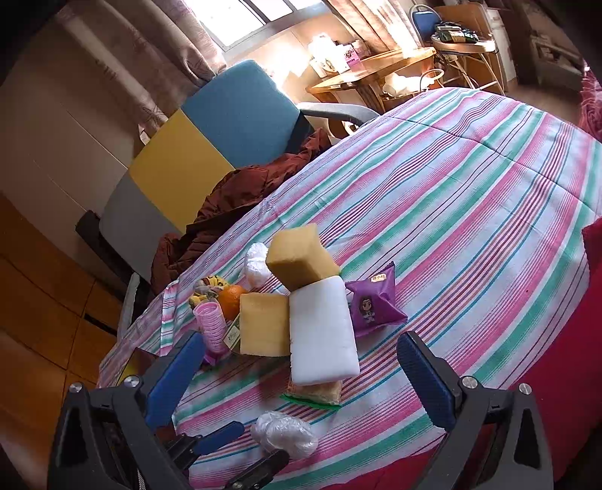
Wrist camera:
For my lab report, what is the width of the sponge @ (297,259), in cm? A rough figure will do. Answer: 6 cm
what's the real distance the sponge @ (297,259) to the white foam block @ (323,341)
Use cm. A rough figure will do. Answer: 8 cm
Could you estimate how far the striped cloth @ (473,189) is from the camera, in cm? A rough figure will do. Answer: 21 cm
